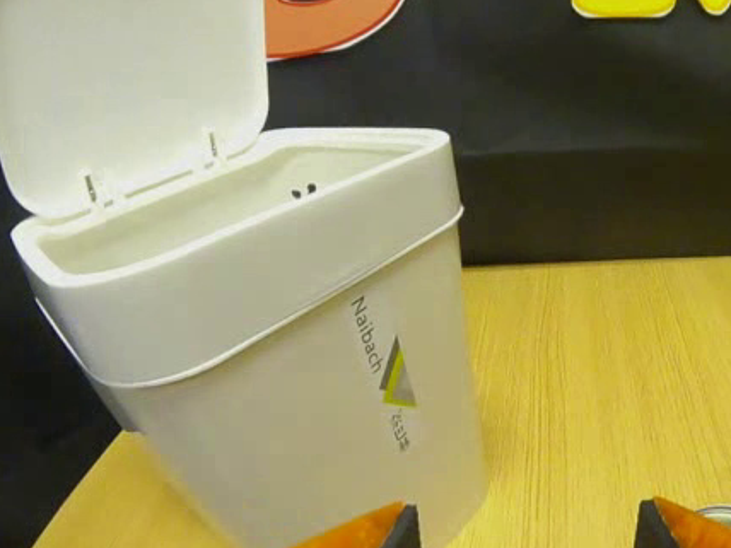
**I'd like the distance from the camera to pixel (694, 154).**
about 51.0 centimetres

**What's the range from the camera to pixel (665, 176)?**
about 53.2 centimetres

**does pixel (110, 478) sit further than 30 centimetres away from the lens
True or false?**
true

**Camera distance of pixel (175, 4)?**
about 30.0 centimetres

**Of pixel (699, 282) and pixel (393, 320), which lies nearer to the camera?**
pixel (393, 320)

